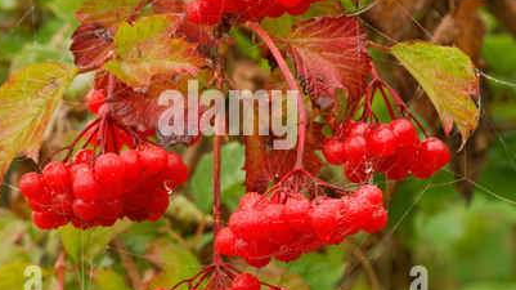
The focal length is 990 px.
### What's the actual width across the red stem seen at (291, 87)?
0.2 cm

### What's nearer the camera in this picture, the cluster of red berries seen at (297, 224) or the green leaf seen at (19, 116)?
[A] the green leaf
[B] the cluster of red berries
B

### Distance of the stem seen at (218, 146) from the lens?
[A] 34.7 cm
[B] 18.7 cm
A

